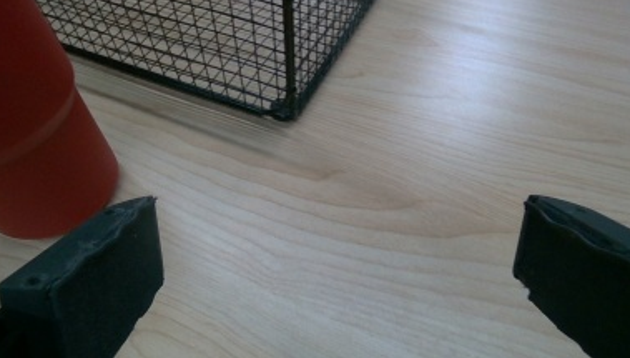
> Find the distance between the surface at <433, 258> and the red metal cup @ <22, 127>. Answer in inches.
7.7
